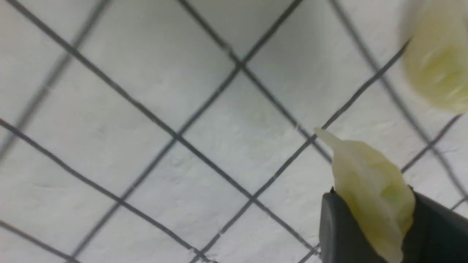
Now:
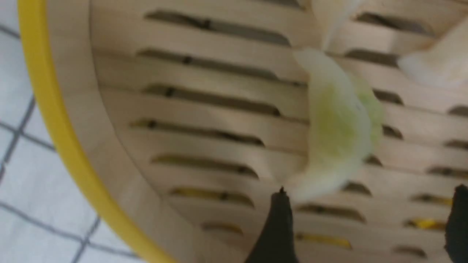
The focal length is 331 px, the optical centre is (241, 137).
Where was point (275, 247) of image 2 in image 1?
on the gripper
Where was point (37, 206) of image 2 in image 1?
out of view
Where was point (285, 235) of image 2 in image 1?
on the gripper
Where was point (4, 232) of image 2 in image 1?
out of view
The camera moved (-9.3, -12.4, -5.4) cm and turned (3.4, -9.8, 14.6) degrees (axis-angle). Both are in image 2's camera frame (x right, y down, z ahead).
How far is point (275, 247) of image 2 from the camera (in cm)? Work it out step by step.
Match in image 1: it moves with the camera, so can't triangulate
Depth by eye ≈ 8.5 cm
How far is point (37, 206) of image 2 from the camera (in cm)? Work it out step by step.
Match in image 1: out of view, so can't triangulate
Depth by eye ≈ 15.9 cm
